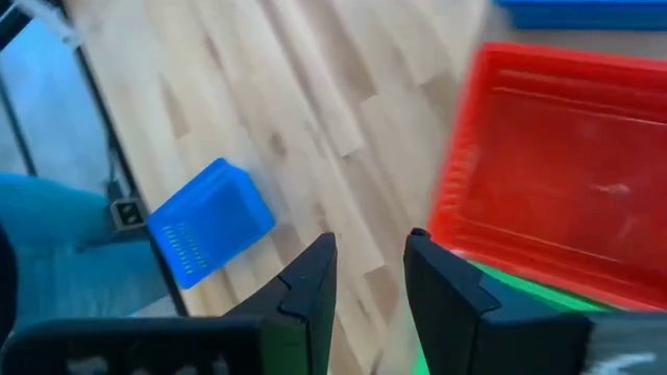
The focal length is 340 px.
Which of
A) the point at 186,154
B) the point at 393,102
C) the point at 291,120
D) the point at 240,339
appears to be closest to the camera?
the point at 240,339

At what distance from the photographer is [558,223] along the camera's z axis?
34.6 centimetres

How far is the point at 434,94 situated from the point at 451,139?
0.056 metres

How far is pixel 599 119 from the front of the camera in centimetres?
33.3

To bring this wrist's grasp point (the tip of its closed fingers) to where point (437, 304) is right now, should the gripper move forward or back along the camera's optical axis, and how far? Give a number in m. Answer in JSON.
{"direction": "back", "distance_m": 0.031}

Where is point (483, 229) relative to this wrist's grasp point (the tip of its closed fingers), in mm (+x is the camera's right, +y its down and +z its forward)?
(147, 27, 261)

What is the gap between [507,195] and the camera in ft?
1.189

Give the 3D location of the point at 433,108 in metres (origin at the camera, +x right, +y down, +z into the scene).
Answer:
(0.109, -0.092, 0.393)

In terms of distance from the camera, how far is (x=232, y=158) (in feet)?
1.576

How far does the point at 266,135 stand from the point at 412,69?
208 millimetres

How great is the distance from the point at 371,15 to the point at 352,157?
0.176 meters

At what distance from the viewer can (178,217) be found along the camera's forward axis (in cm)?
48.2

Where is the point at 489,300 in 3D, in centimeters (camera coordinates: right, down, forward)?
(2.8, 2.1, 6.4)

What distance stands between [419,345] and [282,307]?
40.0 centimetres

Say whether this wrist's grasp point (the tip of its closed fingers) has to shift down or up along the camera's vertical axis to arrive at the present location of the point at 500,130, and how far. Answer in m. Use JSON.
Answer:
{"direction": "up", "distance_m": 0.080}

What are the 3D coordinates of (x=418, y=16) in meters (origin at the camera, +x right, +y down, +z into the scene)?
(0.093, -0.202, 0.395)

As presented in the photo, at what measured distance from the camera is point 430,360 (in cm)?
8.3

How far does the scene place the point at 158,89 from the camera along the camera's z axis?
1.703ft

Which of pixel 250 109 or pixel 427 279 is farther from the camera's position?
pixel 250 109

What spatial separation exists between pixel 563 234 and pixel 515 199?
0.057m

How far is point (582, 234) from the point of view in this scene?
33.9 cm

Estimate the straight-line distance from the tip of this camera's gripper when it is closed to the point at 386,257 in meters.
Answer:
0.318

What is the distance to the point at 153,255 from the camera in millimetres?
533

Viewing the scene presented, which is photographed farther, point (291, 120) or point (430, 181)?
point (291, 120)

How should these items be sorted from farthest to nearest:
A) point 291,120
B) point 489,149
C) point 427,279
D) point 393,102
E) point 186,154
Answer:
point 186,154 → point 291,120 → point 393,102 → point 489,149 → point 427,279

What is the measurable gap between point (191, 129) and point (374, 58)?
0.942 ft

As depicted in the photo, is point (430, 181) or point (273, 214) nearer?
point (430, 181)
